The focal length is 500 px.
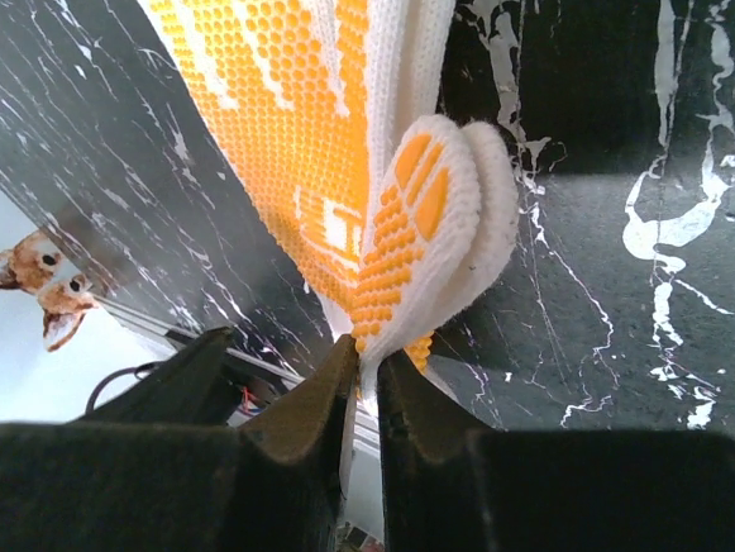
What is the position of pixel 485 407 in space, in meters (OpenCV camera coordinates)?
(0.061, 0.068, 0.254)

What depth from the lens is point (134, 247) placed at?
417 mm

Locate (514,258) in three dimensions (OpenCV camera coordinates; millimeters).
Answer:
(49, -6, 165)

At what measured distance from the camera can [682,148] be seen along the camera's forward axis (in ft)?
0.355

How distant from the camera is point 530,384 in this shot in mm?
214

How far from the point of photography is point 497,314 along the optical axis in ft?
0.631

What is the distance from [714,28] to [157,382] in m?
0.189

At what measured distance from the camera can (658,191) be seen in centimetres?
11.9

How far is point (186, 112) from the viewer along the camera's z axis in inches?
8.60

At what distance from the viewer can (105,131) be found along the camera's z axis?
0.283m

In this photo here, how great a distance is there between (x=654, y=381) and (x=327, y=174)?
13.2 centimetres

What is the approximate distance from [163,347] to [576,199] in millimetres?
648

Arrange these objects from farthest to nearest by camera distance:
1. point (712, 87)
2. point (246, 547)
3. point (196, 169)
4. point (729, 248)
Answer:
point (196, 169), point (729, 248), point (712, 87), point (246, 547)

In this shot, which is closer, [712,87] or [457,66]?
[712,87]

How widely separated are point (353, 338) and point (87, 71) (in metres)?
0.209

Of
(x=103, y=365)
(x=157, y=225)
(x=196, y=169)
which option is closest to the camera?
(x=196, y=169)

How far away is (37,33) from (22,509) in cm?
29.2

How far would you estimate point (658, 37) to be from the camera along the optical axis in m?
0.096

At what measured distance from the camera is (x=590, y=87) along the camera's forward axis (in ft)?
0.364

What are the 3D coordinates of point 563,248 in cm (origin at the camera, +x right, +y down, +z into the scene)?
(5.9, -0.8, 14.9)

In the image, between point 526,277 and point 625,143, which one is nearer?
point 625,143

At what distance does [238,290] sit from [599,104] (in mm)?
277

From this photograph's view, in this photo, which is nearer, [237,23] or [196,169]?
[237,23]
